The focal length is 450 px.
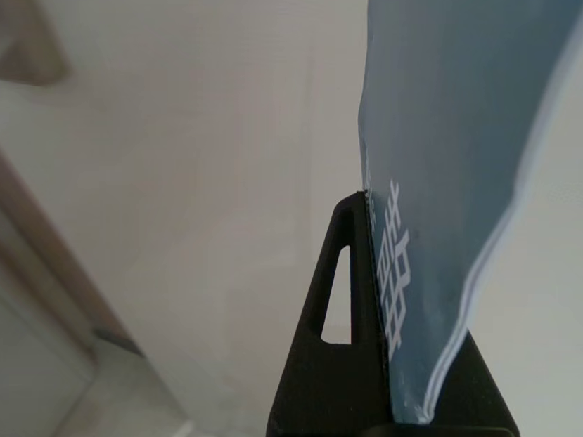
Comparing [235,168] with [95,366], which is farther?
[95,366]

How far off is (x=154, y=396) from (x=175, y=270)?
27.45 inches

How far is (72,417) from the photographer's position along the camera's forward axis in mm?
960

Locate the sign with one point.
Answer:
(458, 155)

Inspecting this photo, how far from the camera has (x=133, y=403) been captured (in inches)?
38.36

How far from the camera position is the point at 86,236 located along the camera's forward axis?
1.398ft

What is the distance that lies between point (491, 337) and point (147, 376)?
2.924 ft

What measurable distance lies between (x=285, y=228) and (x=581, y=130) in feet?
0.568

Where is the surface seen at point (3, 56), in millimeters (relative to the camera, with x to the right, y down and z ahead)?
(-171, -96, 286)

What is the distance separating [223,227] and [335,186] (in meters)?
0.104

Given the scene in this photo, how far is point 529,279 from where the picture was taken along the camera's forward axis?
0.238 metres

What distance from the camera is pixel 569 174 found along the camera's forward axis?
0.183 metres

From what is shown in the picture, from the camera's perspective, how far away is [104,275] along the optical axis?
1.577ft

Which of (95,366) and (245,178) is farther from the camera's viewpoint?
(95,366)

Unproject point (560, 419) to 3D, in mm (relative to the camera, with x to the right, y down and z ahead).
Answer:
(215, 162, 345)

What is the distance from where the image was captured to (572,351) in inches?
10.74

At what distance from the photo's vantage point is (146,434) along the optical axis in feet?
3.057
